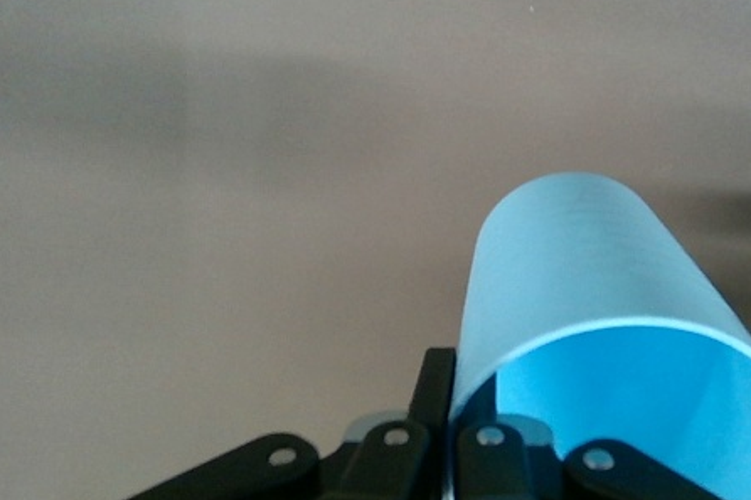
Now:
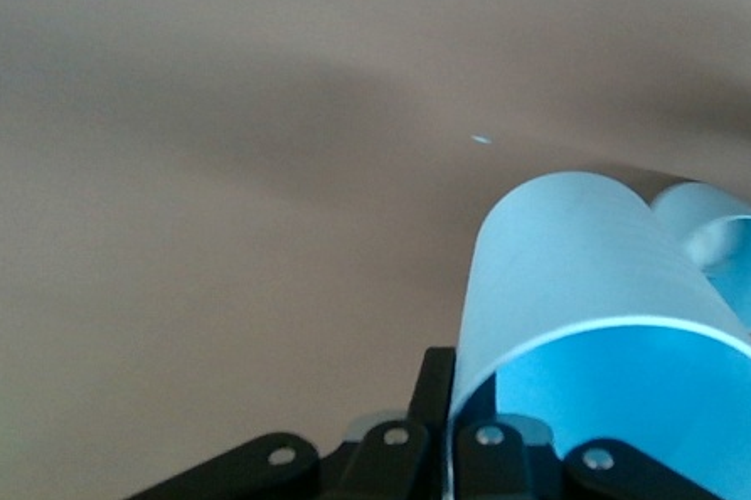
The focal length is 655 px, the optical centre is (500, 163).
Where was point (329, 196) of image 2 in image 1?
hidden
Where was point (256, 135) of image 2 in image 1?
hidden
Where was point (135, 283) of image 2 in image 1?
hidden
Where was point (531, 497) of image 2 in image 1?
on the gripper
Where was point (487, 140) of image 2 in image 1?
out of view
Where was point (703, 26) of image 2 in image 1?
out of view
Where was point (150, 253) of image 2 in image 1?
hidden
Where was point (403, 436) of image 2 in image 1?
on the gripper
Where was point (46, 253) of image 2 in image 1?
hidden
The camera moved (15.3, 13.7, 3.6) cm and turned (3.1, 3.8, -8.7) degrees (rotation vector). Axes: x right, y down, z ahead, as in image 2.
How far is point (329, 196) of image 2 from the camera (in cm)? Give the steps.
Same point in image 1: hidden, so can't triangulate
Estimated depth ≈ 42.3 cm
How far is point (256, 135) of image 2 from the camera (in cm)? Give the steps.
Same point in image 1: hidden, so can't triangulate
Estimated depth ≈ 40.8 cm
